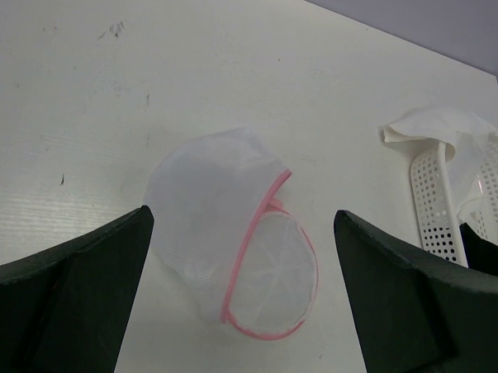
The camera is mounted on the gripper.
Query: If we only count the gripper's forward direction, how far is the laundry bag @ (199, 191) from the fingertips? Round it. Tell me briefly.
Result: Roughly 7 in.
Query: Should the end effector go left or right so it's aligned with the laundry bag @ (199, 191)? Answer in a sentence.
Result: For the laundry bag @ (199, 191), it's left.
